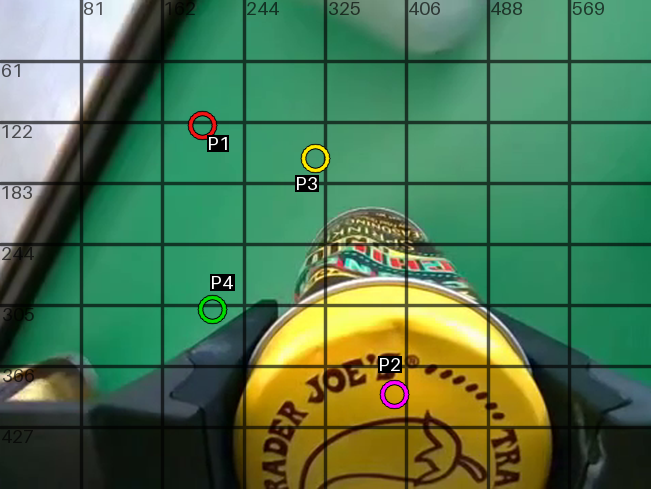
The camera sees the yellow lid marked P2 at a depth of 6.2cm.
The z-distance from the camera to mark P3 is 24.8cm.
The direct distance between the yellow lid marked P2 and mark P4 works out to 22.0cm.
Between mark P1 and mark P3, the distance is 7.2cm.
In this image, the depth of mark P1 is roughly 26.1cm.
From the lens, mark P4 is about 26.7cm away.
